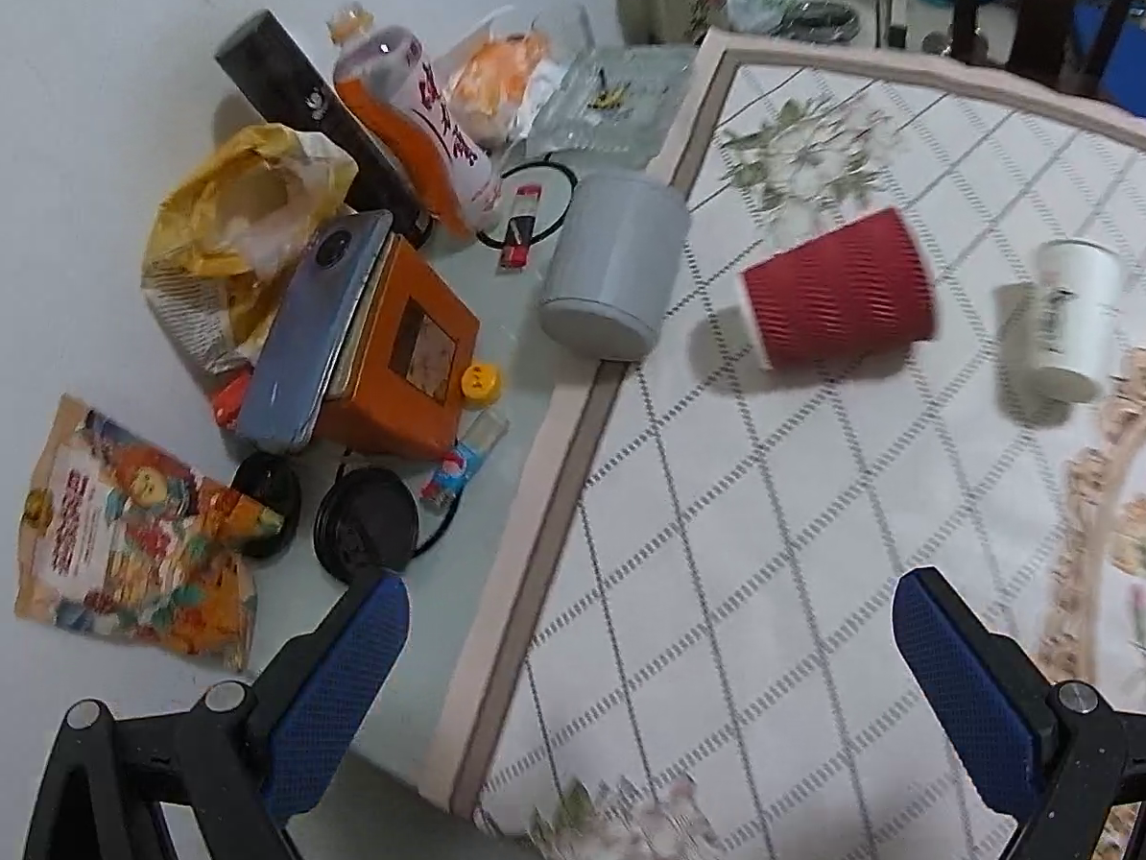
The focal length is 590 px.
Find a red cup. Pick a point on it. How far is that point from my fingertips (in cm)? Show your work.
Where the fingertips would meet: pixel (646, 553), depth: about 13.1 cm
Red cup: pixel (853, 291), depth: about 30.3 cm
Forward = object depth - fingertip depth = 30.3 - 13.1 = 17.2 cm
Right of the fingertips: about 11.2 cm
Down from the fingertips: about -9.3 cm
Straight-line distance = sqrt(forward^2 + right^2 + down^2) = sqrt(17.2^2 + 11.2^2 + (-9.3)^2) = 22.5 cm
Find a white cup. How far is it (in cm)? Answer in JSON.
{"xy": [1072, 317], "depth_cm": 28.1}
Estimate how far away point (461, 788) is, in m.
0.304
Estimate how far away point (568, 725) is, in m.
0.311
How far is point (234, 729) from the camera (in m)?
0.060
